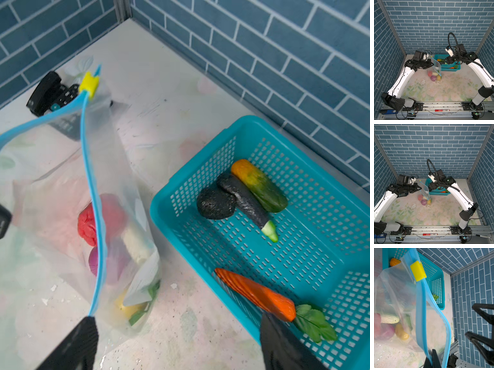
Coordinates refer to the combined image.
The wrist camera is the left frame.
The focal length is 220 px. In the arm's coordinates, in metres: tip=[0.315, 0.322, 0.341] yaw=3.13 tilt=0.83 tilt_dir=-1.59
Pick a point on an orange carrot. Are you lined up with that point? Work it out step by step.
Orange carrot: at (255, 294)
Where the gripper would land, going straight down: (171, 299)
Gap right in the image ≈ 0.146 m
Gap up in the image ≈ 0.009 m
Image right, in the arm's axes = (cos(yaw), sin(yaw)) = (cos(3.13), sin(3.13)) = (-1.000, 0.012)
Image up, in the arm's axes = (-sin(yaw), cos(yaw)) = (-0.012, -1.000)
Move = gap right × image right + gap up × image up = 0.146 × (-1.000, 0.012) + 0.009 × (-0.012, -1.000) = (-0.146, -0.007) m
New position = tip + move = (0.315, 0.322) + (-0.146, -0.007) = (0.169, 0.315) m
Distance to move = √((-0.146)² + (-0.007)²) = 0.146 m
Lined up (within 0.02 m)? 0.146 ≥ 0.02, so no
